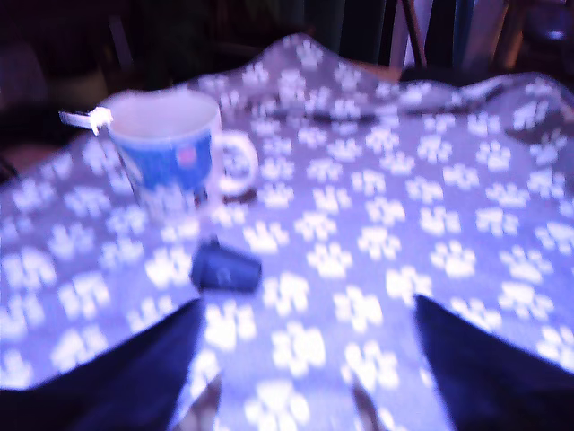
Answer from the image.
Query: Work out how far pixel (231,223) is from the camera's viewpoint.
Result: About 32.8 centimetres from the camera.
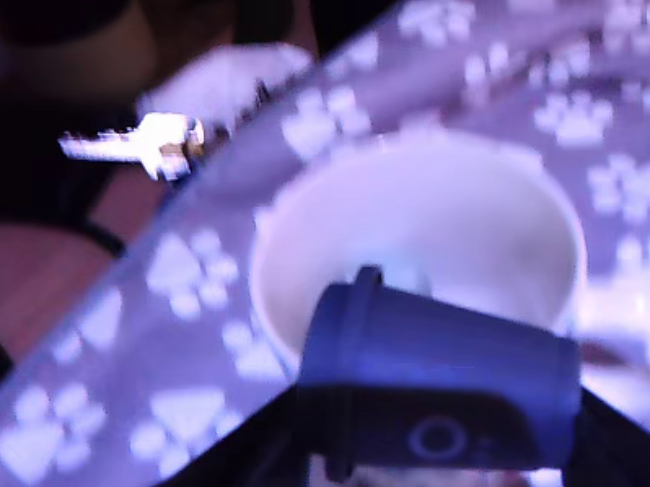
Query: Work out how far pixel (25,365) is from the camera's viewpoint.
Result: About 25.5 centimetres from the camera.
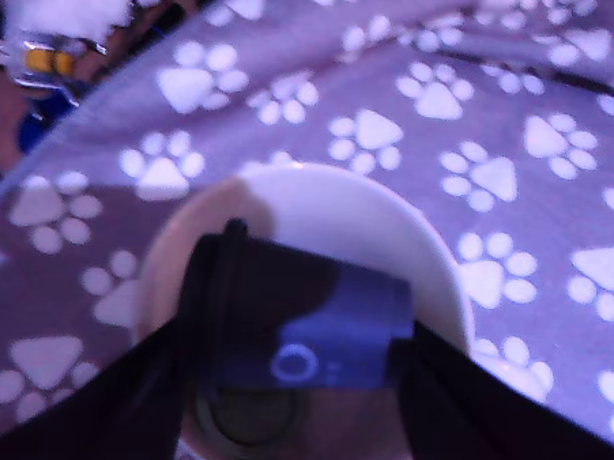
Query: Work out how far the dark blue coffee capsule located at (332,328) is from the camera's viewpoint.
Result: About 11.2 centimetres from the camera.
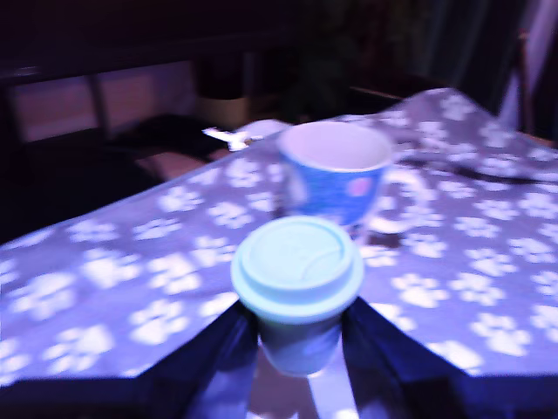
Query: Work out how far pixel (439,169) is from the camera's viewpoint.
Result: About 42.5 centimetres from the camera.
